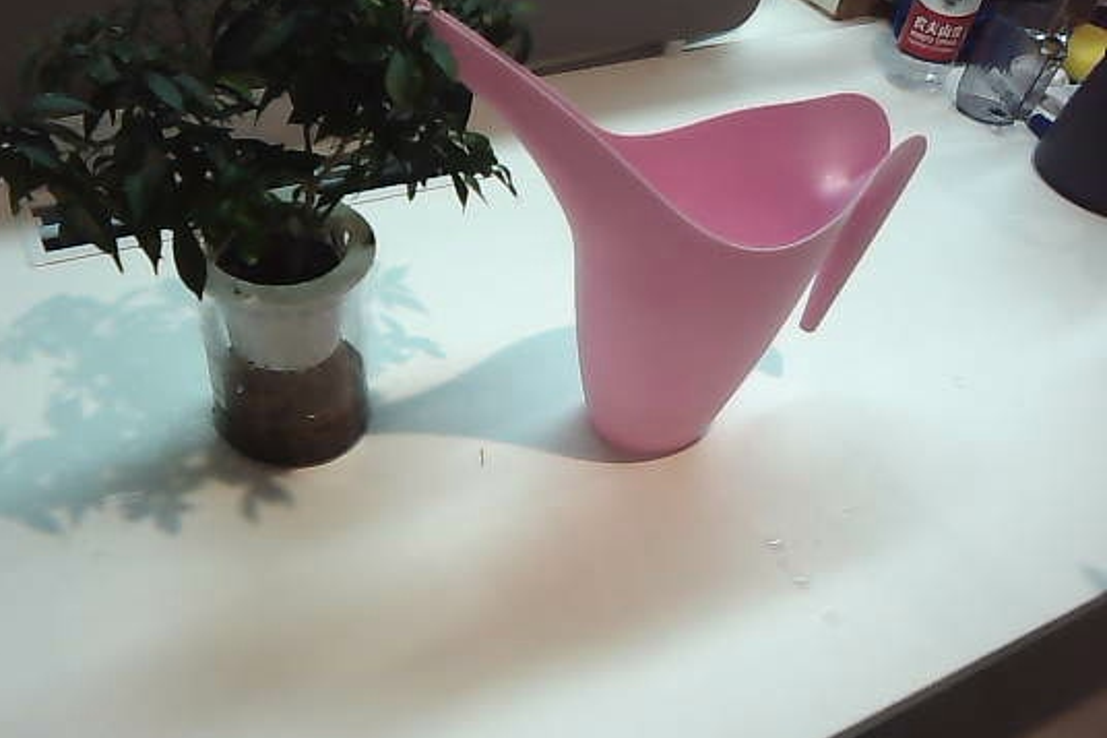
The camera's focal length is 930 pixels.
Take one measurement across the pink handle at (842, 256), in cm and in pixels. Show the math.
Actual size ≈ 14.8 cm
Edges: (801, 325), (914, 137)
Size in the image = sqrt((914 - 801)^2 + (325 - 137)^2) = 219 px
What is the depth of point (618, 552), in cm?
57.8
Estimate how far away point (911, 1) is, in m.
1.08
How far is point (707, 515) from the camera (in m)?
0.60
